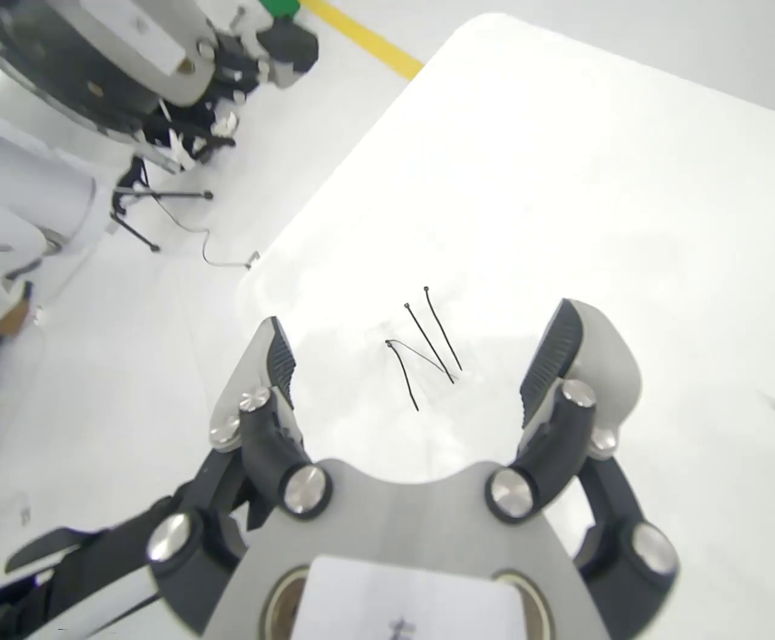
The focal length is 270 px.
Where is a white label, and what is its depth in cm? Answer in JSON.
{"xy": [351, 599], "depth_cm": 4.4}
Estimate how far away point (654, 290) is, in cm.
22.7
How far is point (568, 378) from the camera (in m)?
0.079
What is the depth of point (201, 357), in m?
1.598
